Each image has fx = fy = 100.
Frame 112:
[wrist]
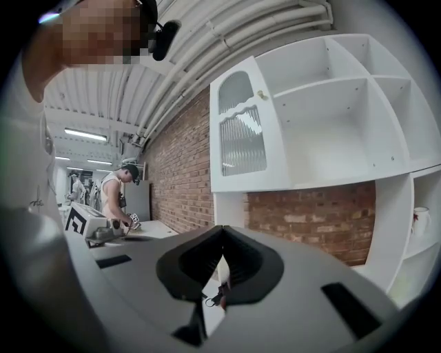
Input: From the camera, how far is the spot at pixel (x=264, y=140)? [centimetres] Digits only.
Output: 30.2
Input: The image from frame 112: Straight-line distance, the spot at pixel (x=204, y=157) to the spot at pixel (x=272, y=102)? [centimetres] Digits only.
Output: 76.3
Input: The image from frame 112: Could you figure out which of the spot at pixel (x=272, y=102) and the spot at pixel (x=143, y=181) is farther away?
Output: spot at pixel (x=143, y=181)
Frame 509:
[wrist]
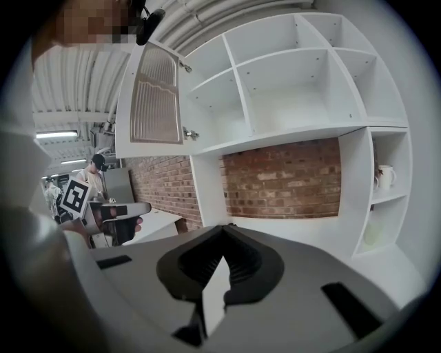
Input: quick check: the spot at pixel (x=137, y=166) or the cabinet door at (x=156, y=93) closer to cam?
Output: cabinet door at (x=156, y=93)
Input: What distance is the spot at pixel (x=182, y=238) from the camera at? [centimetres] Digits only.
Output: 7.6
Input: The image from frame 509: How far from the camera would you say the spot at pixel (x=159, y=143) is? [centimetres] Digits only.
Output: 33.5
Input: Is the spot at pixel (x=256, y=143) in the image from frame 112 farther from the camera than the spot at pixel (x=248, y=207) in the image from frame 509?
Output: No.
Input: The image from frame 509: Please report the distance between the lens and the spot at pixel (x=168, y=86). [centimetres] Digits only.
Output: 36.2
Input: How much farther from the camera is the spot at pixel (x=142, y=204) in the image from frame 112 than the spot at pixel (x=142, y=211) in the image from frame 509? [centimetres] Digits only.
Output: 155.8
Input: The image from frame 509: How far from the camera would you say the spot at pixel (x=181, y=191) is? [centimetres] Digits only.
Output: 101.4
